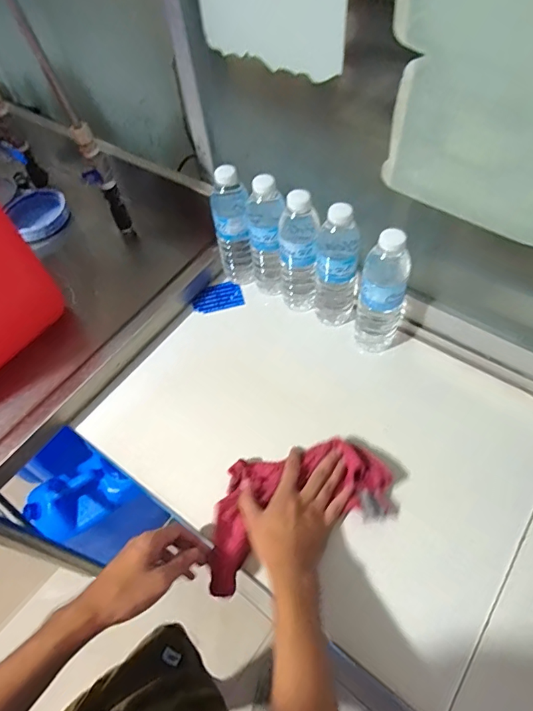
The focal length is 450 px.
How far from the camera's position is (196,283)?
2.497 ft

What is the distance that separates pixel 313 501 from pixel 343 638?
0.486 feet

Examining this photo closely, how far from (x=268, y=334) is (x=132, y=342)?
8.51 inches

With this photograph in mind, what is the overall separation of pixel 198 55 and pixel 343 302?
0.395 metres

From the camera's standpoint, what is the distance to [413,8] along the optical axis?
41.4 centimetres

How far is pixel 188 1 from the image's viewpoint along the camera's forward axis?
0.560 m

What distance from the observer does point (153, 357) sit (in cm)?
72.5

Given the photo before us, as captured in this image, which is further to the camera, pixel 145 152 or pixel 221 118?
pixel 145 152

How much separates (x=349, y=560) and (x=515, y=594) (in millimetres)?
184

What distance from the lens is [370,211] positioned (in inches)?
23.91

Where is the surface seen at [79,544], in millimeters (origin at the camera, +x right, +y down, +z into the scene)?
(-426, 431, 1031)

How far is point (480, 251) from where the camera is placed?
0.996m

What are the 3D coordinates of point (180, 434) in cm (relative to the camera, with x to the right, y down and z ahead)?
(-12.8, 11.7, 67.4)

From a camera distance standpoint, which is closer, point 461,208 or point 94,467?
point 461,208

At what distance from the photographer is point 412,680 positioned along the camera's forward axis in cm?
46.9

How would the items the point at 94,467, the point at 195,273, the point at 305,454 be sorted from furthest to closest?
1. the point at 94,467
2. the point at 195,273
3. the point at 305,454

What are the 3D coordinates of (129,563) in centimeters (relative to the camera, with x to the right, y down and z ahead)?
(-13.6, 20.6, 44.9)

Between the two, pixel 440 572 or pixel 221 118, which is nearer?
pixel 440 572

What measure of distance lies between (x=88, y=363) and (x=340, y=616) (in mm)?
478

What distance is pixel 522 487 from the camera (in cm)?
57.0

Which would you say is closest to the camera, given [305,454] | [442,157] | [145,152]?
[442,157]

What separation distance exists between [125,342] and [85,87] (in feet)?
1.693

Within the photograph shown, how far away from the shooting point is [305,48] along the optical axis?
510mm
